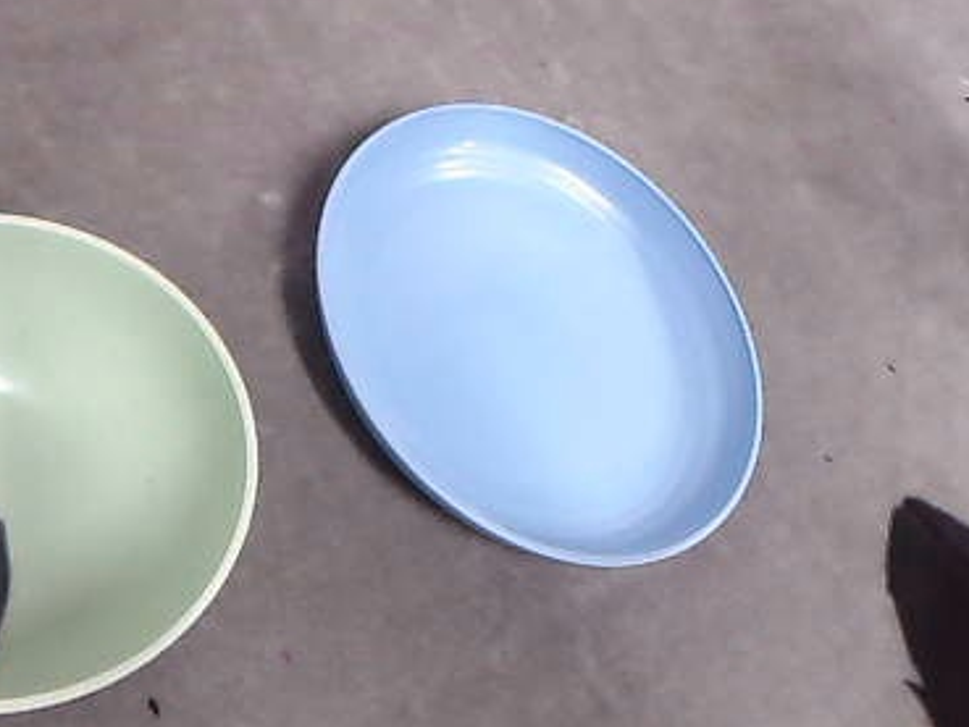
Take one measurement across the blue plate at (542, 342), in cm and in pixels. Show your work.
Real size ≈ 19.7 cm
Edge pixels: (370, 140), (707, 532)
Size in the image = √((707 - 370)² + (532 - 140)²) = 517 px
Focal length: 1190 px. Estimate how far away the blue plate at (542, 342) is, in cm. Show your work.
Distance = focal length · real size / size in the image = 1190 · 19.7 / 517 = 45.3 cm
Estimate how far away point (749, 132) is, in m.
0.632
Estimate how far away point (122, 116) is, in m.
0.445
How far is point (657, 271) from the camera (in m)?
0.524
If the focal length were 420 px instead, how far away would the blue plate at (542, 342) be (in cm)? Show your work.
Distance = focal length · real size / size in the image = 420 · 19.7 / 517 = 16.0 cm
